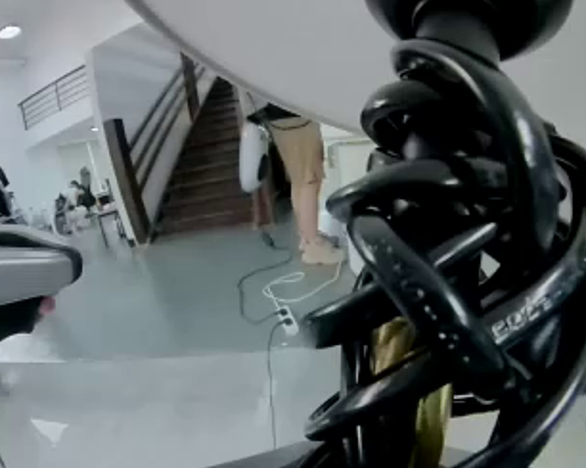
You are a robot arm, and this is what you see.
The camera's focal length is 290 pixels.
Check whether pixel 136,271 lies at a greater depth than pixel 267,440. Yes.
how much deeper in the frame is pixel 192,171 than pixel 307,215 ~7 feet.
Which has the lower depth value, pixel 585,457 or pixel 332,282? Pixel 585,457.
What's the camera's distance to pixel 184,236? ~10 feet.
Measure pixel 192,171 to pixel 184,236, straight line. ~4 feet.
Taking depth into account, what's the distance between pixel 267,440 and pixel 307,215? ~4 feet.
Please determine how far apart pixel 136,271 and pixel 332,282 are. ~6 feet.
